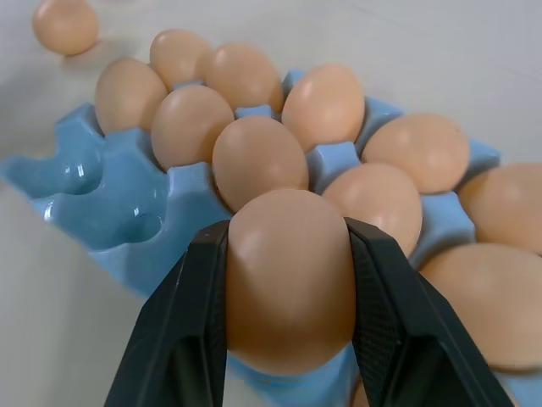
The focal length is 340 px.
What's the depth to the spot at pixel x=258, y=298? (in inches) 2.9 inches
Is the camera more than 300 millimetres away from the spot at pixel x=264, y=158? No
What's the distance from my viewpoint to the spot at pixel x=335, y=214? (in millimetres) 88 millimetres
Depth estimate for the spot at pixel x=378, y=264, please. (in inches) 2.7 inches
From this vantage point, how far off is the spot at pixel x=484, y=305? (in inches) 4.1 inches
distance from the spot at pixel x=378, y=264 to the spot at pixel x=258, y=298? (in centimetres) 2.7 centimetres
